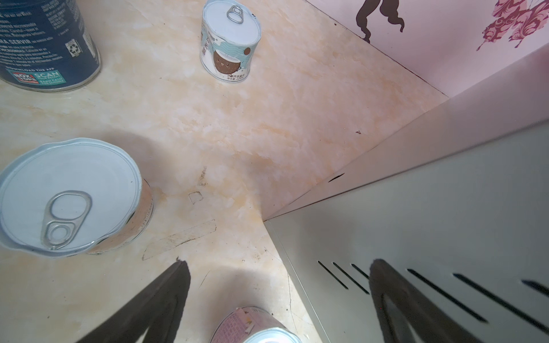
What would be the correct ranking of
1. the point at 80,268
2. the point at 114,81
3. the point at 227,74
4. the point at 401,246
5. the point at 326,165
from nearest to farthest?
the point at 401,246
the point at 80,268
the point at 114,81
the point at 227,74
the point at 326,165

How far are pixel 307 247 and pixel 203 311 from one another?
0.379 ft

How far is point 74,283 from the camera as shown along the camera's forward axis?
0.156m

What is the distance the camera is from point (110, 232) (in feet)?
0.423

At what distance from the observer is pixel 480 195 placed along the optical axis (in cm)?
6.5

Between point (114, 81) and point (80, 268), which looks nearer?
point (80, 268)

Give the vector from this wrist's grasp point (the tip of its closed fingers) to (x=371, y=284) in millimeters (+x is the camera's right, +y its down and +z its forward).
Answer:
(48, 6, 2)

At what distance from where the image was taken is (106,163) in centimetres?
14.0

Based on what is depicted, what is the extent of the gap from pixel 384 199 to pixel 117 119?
0.259m

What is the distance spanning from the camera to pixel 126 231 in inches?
5.65

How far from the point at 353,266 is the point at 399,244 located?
44 millimetres

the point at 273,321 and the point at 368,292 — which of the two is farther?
the point at 273,321

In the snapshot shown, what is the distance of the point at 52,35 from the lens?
155 millimetres

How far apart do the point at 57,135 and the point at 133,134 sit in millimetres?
59

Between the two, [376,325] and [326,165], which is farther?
[326,165]

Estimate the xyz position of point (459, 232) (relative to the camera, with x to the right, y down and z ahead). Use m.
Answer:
(0.070, 0.025, 0.074)

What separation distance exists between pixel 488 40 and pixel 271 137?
0.693 metres

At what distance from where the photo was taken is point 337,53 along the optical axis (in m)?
0.432

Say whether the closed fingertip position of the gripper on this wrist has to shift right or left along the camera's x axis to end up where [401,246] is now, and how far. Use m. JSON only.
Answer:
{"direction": "right", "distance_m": 0.063}

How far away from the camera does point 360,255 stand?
0.398 ft

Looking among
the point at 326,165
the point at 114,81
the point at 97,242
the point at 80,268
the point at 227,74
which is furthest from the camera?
the point at 326,165

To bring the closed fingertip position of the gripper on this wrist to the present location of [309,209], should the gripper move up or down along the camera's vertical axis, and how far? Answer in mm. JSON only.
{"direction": "up", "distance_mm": 18}

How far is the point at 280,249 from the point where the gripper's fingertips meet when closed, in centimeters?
13.2

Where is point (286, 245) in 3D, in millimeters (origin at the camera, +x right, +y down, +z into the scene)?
(9, 82, 205)

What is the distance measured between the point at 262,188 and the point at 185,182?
0.090m

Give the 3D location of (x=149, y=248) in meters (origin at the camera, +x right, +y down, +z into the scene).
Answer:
(-0.121, 0.076, 0.182)

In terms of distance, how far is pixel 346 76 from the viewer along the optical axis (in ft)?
1.359
